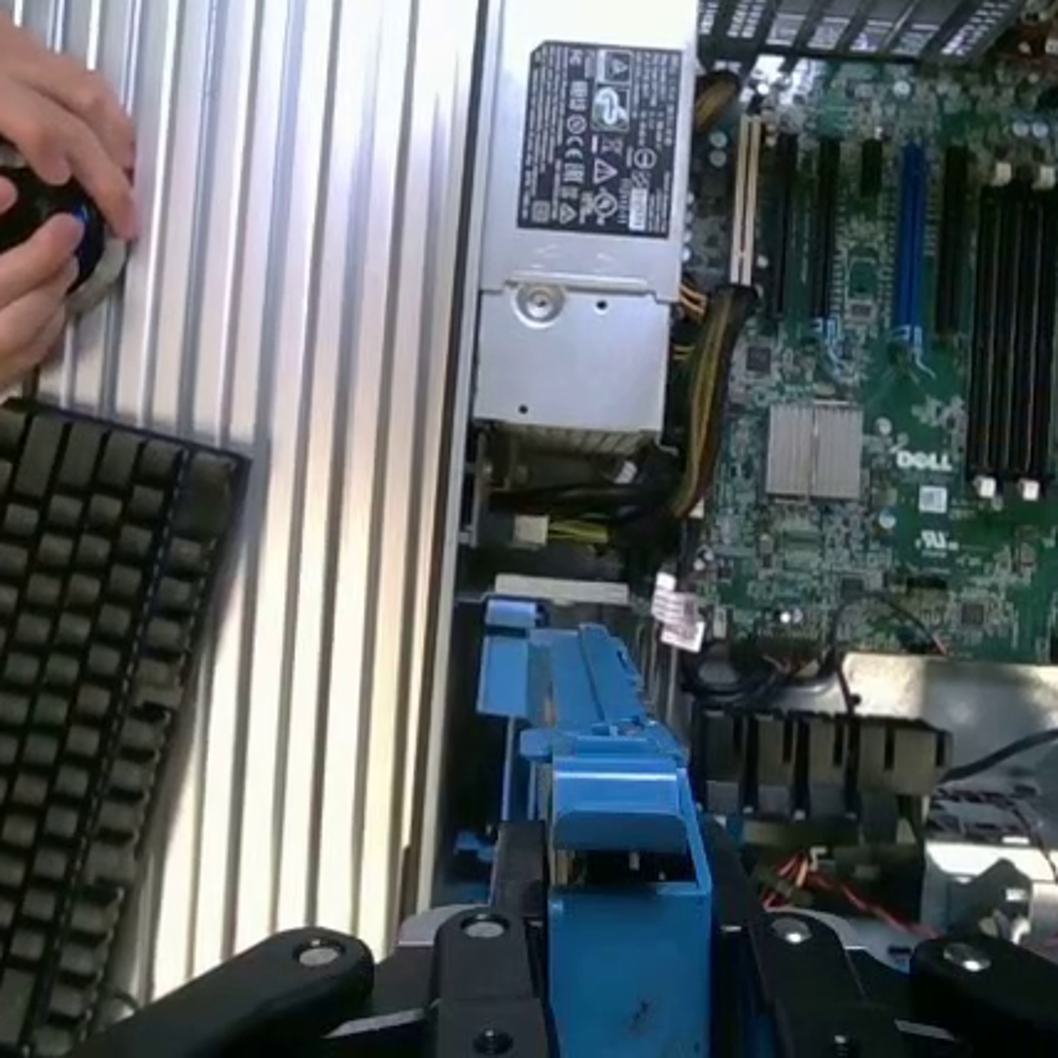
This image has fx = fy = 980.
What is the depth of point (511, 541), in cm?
34.6
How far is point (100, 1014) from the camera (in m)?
0.451
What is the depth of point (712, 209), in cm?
46.2
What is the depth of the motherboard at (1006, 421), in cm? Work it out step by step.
Actual span ≈ 28.7 cm
Endpoints: (1003, 657), (1011, 55)
Span in pixels = √((1011 − 1003)² + (657 − 55)²) = 602 px
Distance = focal length × actual span / span in pixels = 980 × 28.7 / 602 = 46.7 cm
